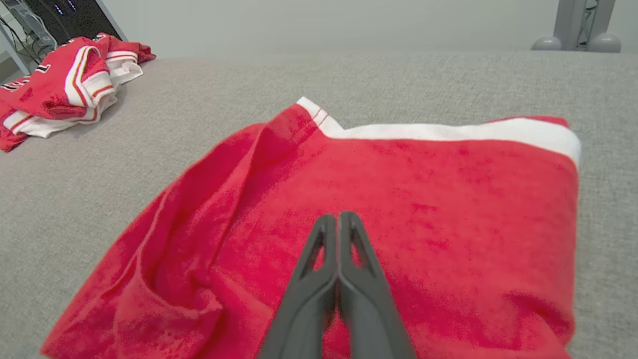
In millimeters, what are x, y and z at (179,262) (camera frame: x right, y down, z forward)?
(-50, 30, 132)

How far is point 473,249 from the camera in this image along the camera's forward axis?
0.12 metres

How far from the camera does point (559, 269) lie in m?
0.11

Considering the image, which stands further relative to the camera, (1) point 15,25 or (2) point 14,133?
(1) point 15,25

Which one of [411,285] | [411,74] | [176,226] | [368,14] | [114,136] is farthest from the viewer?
[368,14]

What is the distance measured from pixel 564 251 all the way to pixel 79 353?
155 mm

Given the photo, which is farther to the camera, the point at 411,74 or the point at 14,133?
the point at 14,133

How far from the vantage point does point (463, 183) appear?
0.426ft

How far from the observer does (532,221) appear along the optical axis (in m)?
0.12

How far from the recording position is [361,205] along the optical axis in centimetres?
13.7

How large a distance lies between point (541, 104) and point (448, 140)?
0.388 ft

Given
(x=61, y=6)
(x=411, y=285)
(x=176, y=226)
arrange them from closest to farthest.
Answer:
(x=411, y=285)
(x=176, y=226)
(x=61, y=6)

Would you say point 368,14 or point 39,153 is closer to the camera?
point 39,153

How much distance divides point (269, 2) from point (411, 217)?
2.150 ft

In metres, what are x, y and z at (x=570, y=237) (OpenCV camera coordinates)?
(0.083, 0.019, 0.115)

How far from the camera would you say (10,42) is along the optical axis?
4.560 ft

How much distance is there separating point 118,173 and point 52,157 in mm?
113

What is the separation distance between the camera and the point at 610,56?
247mm

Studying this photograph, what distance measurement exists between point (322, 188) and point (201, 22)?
777 millimetres

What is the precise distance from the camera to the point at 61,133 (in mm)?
377

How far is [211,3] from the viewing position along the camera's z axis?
731mm

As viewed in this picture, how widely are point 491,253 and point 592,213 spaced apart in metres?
0.08

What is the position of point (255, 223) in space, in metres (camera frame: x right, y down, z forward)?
(-0.025, 0.017, 0.142)
